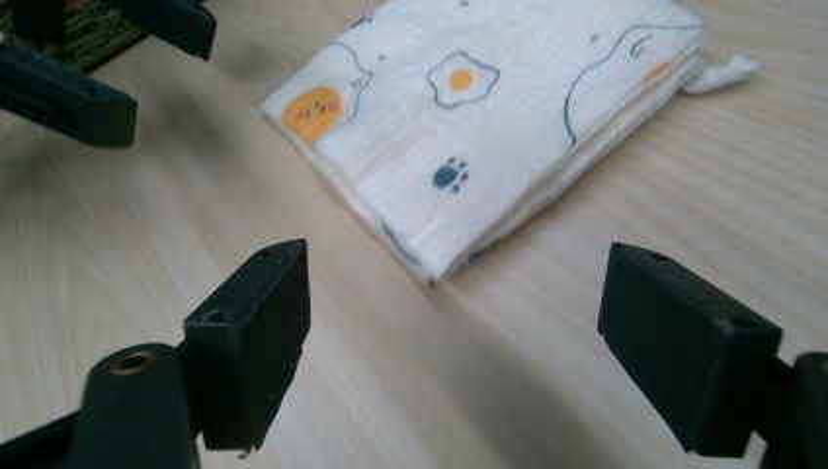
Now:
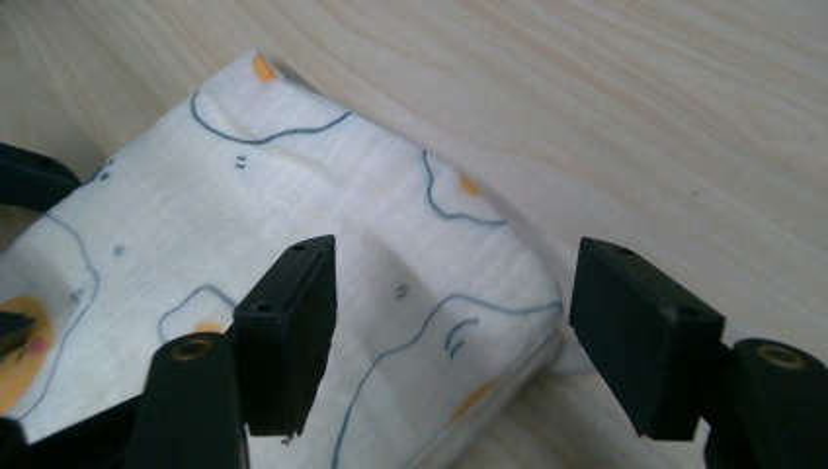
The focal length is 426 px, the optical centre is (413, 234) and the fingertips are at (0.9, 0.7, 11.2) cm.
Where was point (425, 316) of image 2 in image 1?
[614, 43]
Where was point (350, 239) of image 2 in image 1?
[552, 22]
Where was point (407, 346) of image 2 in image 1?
[603, 61]
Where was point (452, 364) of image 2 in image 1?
[637, 60]
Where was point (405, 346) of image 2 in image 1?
[602, 61]
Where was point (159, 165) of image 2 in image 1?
[407, 10]
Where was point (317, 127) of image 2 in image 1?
out of view
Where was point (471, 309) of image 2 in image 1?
[647, 31]
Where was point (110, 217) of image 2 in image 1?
[376, 40]
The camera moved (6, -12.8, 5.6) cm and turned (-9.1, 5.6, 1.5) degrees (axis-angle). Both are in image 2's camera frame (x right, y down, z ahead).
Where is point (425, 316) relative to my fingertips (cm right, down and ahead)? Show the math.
In image 1: (614, 43)
Lens distortion: small
With the camera's turn undone = (614, 43) rotated by (9.1, -5.6, -1.5) degrees = (574, -40)
Disparity in y = -40 − 316 = -356 px
Pixels from centre = -40 − 234 = -274 px
Depth = (focal length × move down − pixels from centre × move ahead) / disparity = (426 × (-12.8) − (-274) × 5.6) / (-356) = (-5452.8 − (-1534.4)) / (-356) = -3918.4 / (-356) = 11.0 cm
Right of the camera = (x − centre x) × depth / focal length = (425 − 413) × 11.0 / 426 = 0.3 cm
Down from the camera = (y − centre y) × depth / focal length = (316 − 234) × 11.0 / 426 = 2.1 cm
Offset = (right, down, depth) − fingertips = (0.3, 2.1, 11.0) − (0.9, 0.7, 11.2) = (-0.6, 1.4, -0.2) cm
If I closed now, would that point be between the fingertips? maybe
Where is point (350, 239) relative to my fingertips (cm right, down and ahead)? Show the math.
In image 1: (552, 22)
Lens distortion: small
With the camera's turn undone = (552, 22) rotated by (9.1, -5.6, -1.5) degrees = (512, -66)
Disparity in y = -66 − 239 = -305 px
Pixels from centre = -66 − 234 = -300 px
Depth = (focal length × move down − pixels from centre × move ahead) / disparity = (426 × (-12.8) − (-300) × 5.6) / (-305) = (-5452.8 − (-1680)) / (-305) = -3772.8 / (-305) = 12.4 cm
Right of the camera = (x − centre x) × depth / focal length = (350 − 413) × 12.4 / 426 = -1.8 cm
Down from the camera = (y − centre y) × depth / focal length = (239 − 234) × 12.4 / 426 = 0.1 cm
Offset = (right, down, depth) − fingertips = (-1.8, 0.1, 12.4) − (0.9, 0.7, 11.2) = (-2.7, -0.6, 1.2) cm
If I closed now, would that point be between the fingertips? maybe
